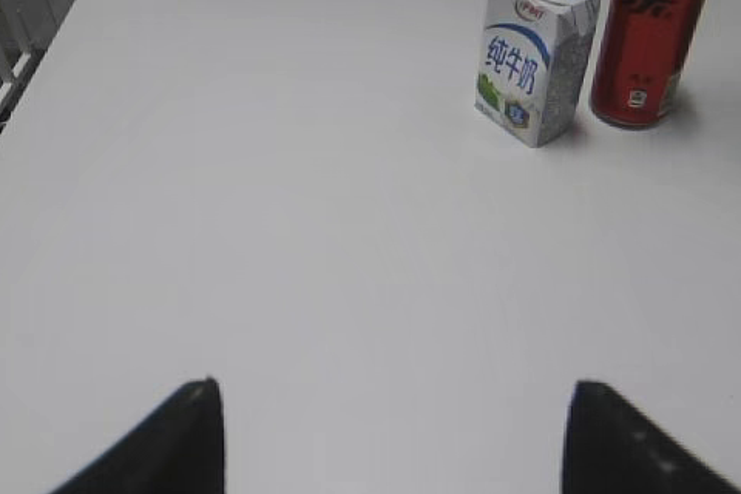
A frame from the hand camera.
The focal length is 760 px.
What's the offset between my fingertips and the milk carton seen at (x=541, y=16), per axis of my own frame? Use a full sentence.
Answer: Getting the fingertips onto the milk carton requires moving 9.1 centimeters to the right, 3.2 centimeters up and 35.8 centimeters forward.
